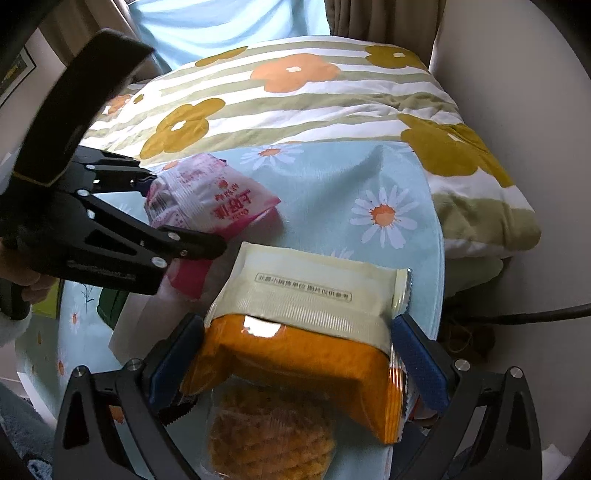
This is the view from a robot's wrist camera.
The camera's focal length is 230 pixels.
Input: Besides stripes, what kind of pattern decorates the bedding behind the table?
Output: Floral
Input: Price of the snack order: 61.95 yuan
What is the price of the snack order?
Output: 61.95 yuan
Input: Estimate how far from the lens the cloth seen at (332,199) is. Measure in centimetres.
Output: Roughly 17.2cm.
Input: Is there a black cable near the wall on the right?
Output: Yes
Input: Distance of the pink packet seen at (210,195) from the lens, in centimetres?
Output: Roughly 13.5cm.
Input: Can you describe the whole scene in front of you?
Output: You're looking at a small table with a light blue daisy-print cover, holding several packaged items, including a cream and orange packet, a pink and white packet and a clear-wrapped waffle-like snack. Black gripper parts reach in from the left and the bottom of the view. Behind the table is a bed with striped, flowered bedding, with curtains beyond it.
